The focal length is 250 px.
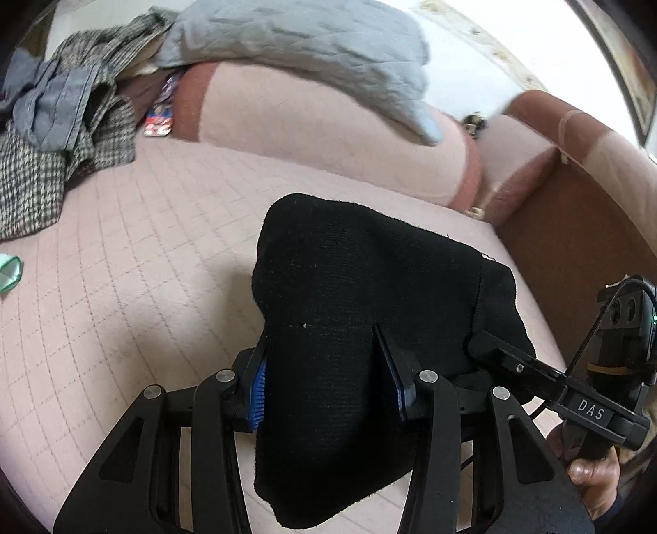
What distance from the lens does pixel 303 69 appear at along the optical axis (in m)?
0.392

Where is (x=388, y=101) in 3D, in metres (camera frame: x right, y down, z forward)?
(0.127, -0.337, 0.416)

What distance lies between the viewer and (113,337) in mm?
155

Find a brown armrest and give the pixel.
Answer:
[575,231]

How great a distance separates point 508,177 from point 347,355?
2.423 feet

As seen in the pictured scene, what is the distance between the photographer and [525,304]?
1.384ft

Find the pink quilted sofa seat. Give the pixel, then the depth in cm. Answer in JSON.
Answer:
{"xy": [144, 267], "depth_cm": 21.1}

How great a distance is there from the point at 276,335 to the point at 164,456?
0.202 feet

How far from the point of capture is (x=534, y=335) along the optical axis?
359mm

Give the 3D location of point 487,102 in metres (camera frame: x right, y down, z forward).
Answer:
(0.589, -0.608, 0.626)

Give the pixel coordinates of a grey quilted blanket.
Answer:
(308,45)

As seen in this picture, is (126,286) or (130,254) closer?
(126,286)

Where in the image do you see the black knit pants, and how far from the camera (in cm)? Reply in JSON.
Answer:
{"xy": [361, 288], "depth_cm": 11.2}

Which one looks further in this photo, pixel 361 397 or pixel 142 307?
pixel 142 307

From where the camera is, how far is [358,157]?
19.76 inches

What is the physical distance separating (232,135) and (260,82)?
12.9 cm

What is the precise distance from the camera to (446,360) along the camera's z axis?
0.414 feet

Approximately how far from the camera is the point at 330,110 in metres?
0.442

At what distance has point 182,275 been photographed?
22.5 cm

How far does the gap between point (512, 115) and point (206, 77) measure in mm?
967

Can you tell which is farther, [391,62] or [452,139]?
[452,139]

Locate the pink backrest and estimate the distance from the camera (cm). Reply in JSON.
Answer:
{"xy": [329, 135], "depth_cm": 46.9}
